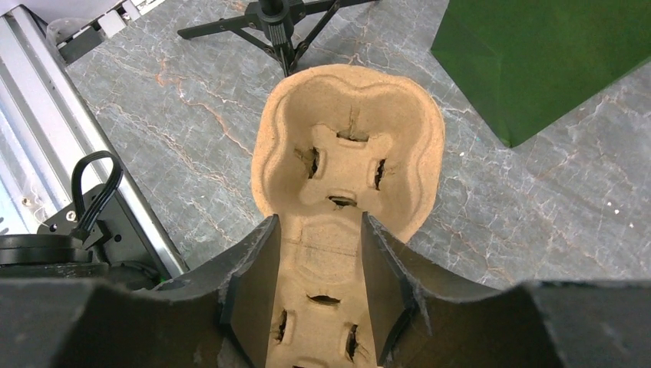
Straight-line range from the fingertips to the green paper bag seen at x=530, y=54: 0.164 m.
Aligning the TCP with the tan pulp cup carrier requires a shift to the right.
